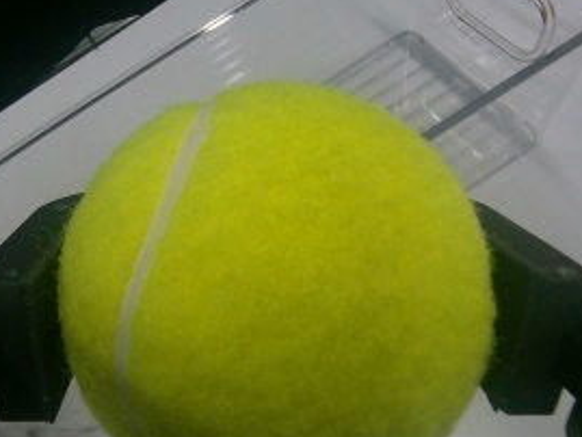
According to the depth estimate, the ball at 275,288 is 0.058 m from the camera.
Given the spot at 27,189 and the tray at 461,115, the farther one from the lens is the spot at 27,189.
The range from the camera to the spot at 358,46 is 0.274 m.
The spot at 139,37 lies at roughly 0.308 m from the camera.
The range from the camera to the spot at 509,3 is 0.269 m.
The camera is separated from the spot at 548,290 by 0.077 m.
